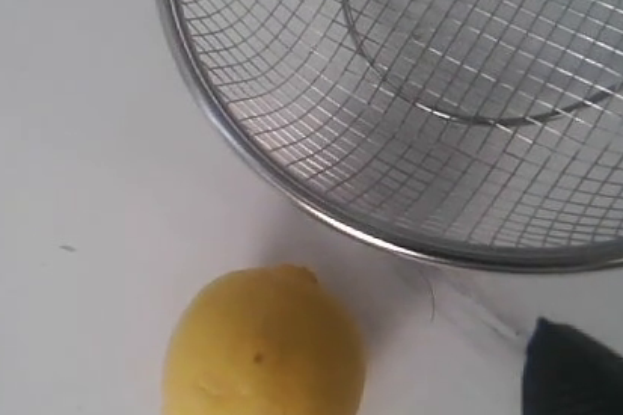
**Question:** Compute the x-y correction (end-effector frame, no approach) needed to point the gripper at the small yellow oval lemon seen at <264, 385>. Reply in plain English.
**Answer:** Jog 0.004 meters right and 0.045 meters down.

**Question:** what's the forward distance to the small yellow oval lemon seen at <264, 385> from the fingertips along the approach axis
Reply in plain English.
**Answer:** Estimated 0.060 meters.

